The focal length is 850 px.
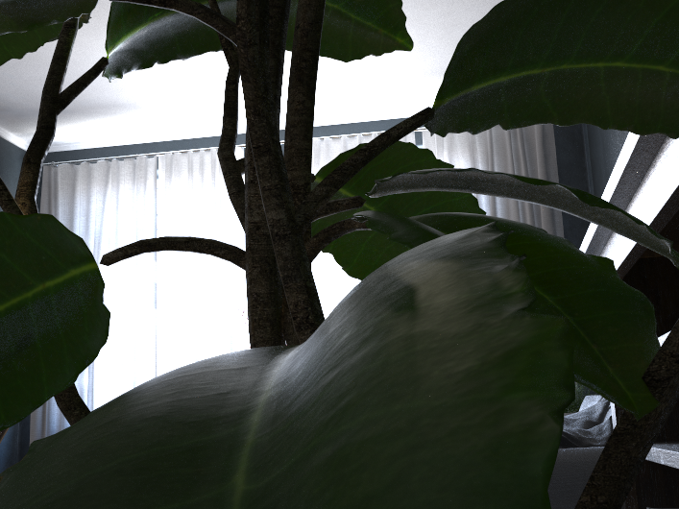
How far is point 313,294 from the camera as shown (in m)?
0.35

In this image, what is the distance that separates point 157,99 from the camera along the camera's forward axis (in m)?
6.00

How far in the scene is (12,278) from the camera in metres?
0.39

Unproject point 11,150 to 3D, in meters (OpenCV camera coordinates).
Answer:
(-2.51, -0.80, 6.61)

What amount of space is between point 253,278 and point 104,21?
15.8 feet

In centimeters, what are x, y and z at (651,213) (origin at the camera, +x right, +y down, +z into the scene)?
(58, -8, 155)

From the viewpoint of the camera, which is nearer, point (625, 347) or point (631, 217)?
point (625, 347)

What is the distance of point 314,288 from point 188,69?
5401 mm

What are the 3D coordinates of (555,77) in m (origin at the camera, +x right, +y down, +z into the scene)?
(0.11, -0.09, 0.41)

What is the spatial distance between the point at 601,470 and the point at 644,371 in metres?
0.04

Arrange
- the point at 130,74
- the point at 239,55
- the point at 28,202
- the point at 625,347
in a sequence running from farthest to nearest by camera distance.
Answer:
the point at 130,74 → the point at 28,202 → the point at 239,55 → the point at 625,347

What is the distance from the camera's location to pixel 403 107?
6289mm

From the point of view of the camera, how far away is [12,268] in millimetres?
390

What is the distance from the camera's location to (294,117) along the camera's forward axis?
1.47 feet

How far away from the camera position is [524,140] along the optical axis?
5.98 metres

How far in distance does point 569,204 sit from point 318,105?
5.93 m

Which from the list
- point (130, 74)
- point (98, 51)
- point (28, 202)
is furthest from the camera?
point (130, 74)

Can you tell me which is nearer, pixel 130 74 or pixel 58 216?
pixel 130 74

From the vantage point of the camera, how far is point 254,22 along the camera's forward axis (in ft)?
1.06

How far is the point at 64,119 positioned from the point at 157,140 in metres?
0.71

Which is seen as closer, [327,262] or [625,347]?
[625,347]

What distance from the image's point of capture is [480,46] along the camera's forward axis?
0.37m

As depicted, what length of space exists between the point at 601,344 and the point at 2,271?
26cm
